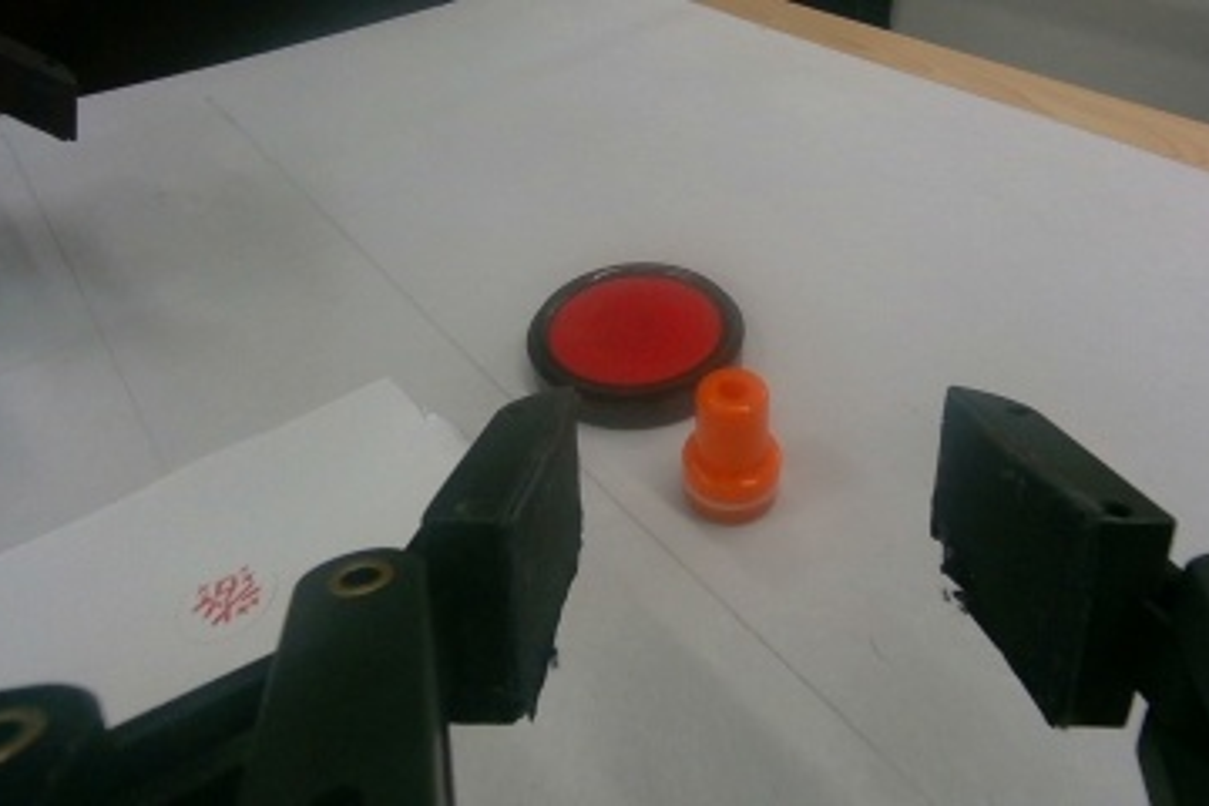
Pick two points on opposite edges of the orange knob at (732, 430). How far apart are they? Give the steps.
True span ≈ 4.0 cm
Endpoints: (732, 371), (732, 522)
Span in the image = 522 - 371 = 151 px
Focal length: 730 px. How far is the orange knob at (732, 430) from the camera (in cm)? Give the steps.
Distance = focal length * true span / span in the image = 730 * 4.0 / 151 = 19.3 cm
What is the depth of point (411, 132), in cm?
36.9
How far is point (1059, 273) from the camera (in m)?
0.27
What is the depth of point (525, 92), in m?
0.40
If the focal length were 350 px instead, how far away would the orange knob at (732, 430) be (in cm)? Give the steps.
Distance = focal length * true span / span in the image = 350 * 4.0 / 151 = 9.3 cm
